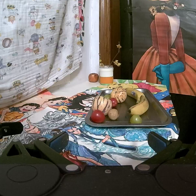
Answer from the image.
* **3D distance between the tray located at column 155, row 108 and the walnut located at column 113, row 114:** 14 cm
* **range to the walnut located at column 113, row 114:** 28 cm
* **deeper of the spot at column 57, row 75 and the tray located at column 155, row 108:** the spot at column 57, row 75
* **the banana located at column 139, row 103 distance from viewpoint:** 31 cm
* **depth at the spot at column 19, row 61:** 36 cm
